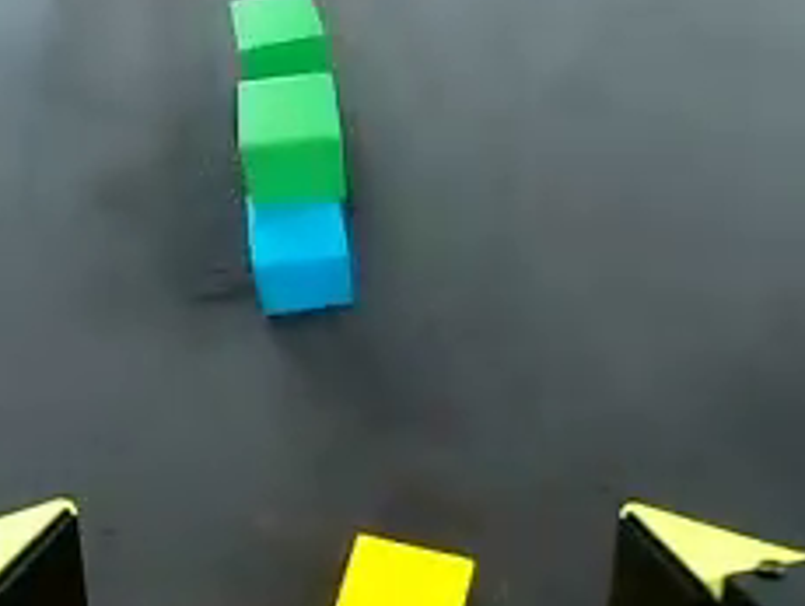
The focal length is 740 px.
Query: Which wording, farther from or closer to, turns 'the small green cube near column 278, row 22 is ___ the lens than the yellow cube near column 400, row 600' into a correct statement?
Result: Farther from.
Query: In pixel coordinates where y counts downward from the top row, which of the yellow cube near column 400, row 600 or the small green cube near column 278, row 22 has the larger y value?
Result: The yellow cube.
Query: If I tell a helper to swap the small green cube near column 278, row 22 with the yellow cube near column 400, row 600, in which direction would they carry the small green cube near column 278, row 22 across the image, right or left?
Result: Right.
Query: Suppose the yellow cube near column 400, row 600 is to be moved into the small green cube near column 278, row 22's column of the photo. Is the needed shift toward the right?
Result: No.
